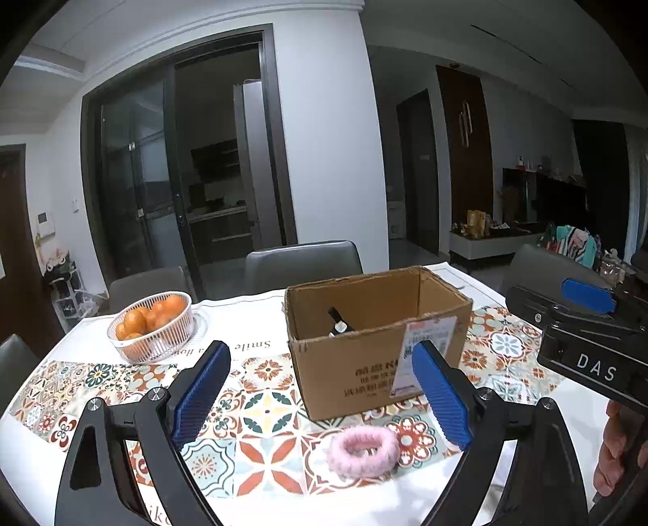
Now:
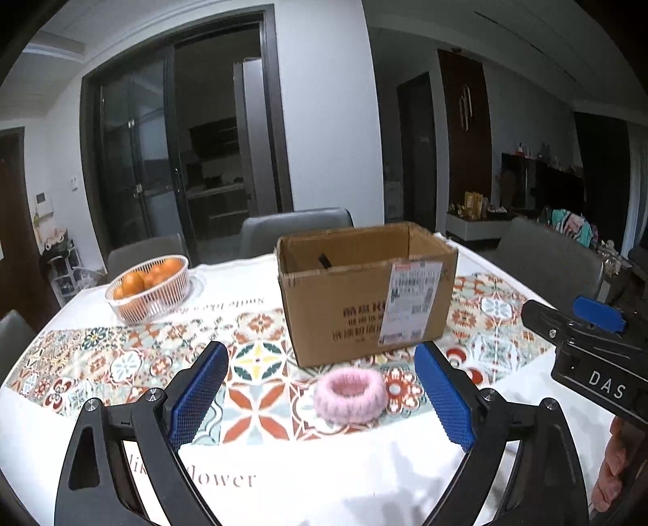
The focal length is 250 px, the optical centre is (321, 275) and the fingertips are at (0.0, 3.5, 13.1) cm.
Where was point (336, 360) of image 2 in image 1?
[347, 413]
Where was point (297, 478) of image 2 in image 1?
out of view
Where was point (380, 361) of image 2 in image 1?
[391, 411]
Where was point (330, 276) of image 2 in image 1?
[342, 341]
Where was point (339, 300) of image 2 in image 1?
[351, 361]
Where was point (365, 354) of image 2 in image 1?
[376, 406]
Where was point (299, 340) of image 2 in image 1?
[310, 398]
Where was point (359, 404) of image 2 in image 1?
[372, 463]
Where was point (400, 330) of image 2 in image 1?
[412, 382]
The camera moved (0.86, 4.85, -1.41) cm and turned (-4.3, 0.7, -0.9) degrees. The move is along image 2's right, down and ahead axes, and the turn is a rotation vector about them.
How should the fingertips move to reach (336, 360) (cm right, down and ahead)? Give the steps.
In image 1: (347, 413)
Lens distortion: too large to triangulate
Estimated depth ≈ 33.6 cm
Right of the camera ≈ 2.2 cm
Down from the camera ≈ 12.0 cm
From the fingertips = (right, down, depth) - fingertips = (2.2, 12.0, 33.6) - (0.0, 3.5, 13.1) = (2.2, 8.5, 20.5) cm
Between the fingers? no
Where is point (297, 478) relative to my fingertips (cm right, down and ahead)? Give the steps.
In image 1: out of view, so can't triangulate
Estimated depth ≈ 19.2 cm
Right of the camera ≈ -2.4 cm
Down from the camera ≈ 20.9 cm
From the fingertips = (right, down, depth) - fingertips = (-2.4, 20.9, 19.2) - (0.0, 3.5, 13.1) = (-2.4, 17.4, 6.1) cm
Between the fingers? no
